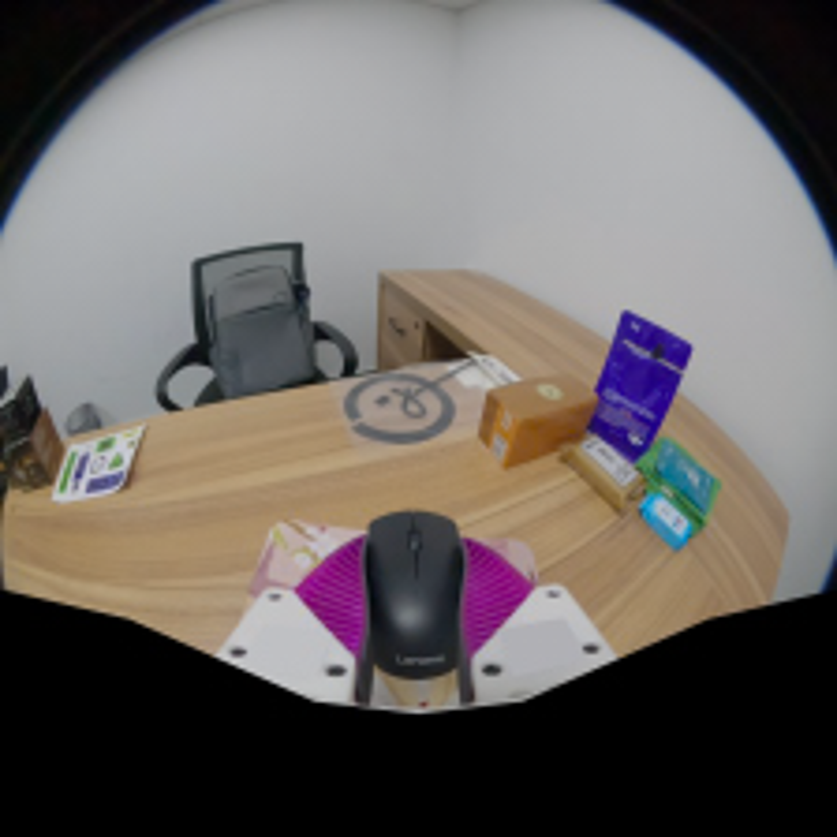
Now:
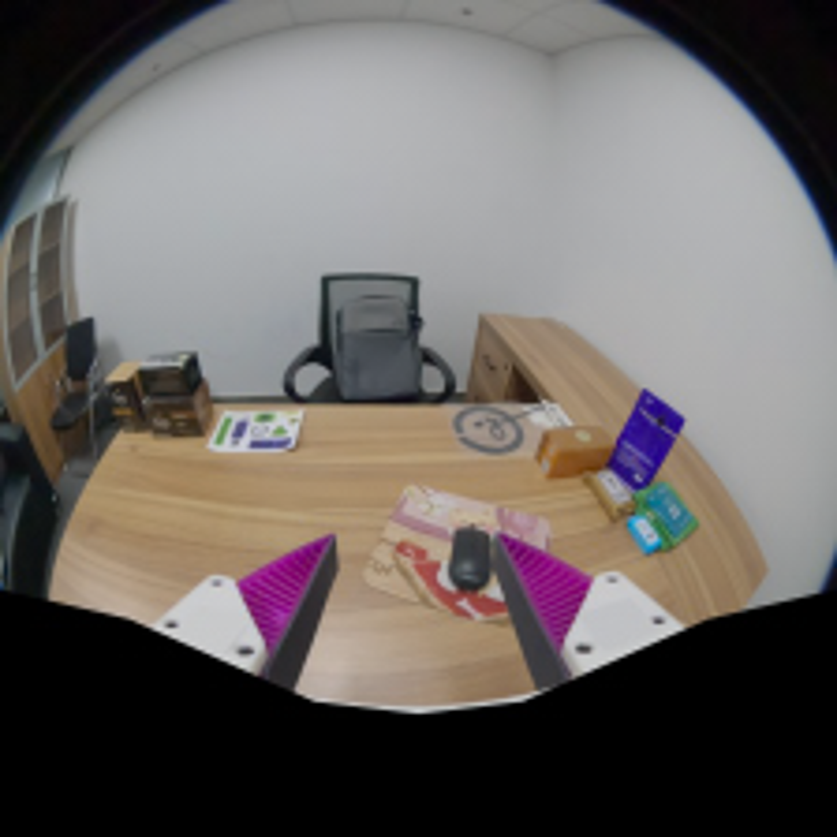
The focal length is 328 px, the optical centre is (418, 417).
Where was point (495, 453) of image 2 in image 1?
[414, 442]
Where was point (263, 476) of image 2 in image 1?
[96, 533]
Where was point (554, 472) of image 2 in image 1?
[515, 455]
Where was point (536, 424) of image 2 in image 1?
[469, 386]
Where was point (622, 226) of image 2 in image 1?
[540, 155]
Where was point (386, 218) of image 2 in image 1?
[266, 188]
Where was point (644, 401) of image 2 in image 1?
[629, 329]
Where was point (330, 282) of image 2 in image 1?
[202, 266]
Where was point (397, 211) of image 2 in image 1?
[279, 177]
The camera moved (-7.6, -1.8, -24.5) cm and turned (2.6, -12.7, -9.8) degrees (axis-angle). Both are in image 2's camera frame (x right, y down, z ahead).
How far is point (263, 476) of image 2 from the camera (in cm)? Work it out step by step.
Match in image 1: (96, 533)
Lens distortion: too large to triangulate
Estimated depth ~ 53.2 cm
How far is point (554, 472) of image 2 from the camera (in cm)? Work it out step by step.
Match in image 1: (515, 455)
Lens distortion: too large to triangulate
Estimated depth ~ 58.7 cm
